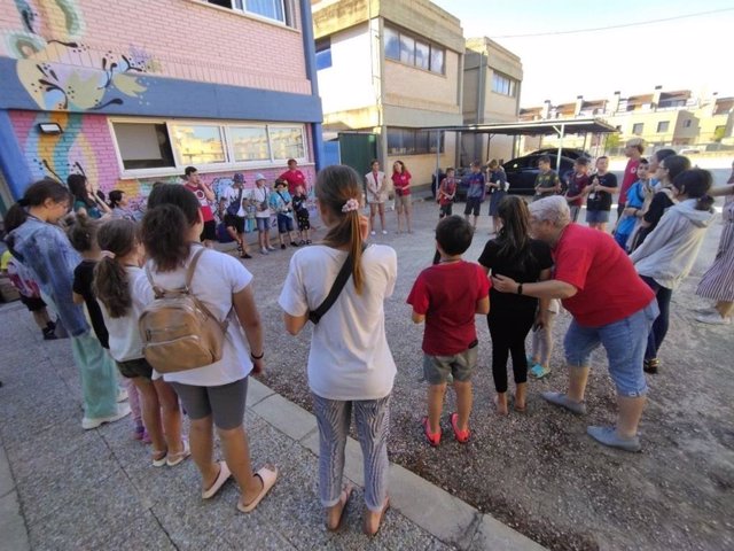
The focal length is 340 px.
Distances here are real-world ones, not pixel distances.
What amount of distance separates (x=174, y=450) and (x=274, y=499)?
804 millimetres

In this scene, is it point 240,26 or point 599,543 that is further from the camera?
point 240,26

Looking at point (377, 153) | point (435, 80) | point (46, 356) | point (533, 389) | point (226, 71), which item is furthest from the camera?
point (435, 80)

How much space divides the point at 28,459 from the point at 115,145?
18.6 ft

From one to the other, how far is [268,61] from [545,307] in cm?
862

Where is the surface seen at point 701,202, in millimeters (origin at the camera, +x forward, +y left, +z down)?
(2785, -2730, -595)

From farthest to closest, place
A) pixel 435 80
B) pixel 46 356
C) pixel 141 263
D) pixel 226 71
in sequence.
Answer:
pixel 435 80 > pixel 226 71 > pixel 46 356 > pixel 141 263

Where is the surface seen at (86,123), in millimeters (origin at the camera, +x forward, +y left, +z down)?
(5801, 4769, -2584)

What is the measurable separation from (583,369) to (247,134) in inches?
326

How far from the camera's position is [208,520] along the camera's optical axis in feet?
6.30

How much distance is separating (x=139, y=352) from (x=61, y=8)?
6666mm

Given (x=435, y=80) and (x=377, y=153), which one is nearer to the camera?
(x=377, y=153)

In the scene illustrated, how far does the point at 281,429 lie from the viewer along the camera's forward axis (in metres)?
2.58

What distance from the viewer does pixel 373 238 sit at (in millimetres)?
8406

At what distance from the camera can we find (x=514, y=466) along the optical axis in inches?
87.9

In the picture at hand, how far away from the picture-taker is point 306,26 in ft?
28.6

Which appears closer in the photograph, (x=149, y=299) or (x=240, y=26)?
(x=149, y=299)

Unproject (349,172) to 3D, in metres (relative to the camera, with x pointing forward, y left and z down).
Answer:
(1.41, 0.07, -0.42)

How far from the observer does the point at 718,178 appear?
16.1 meters

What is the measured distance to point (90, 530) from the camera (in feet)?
6.23

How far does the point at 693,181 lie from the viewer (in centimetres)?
285

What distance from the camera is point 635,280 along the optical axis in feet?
7.30

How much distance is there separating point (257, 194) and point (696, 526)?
770cm
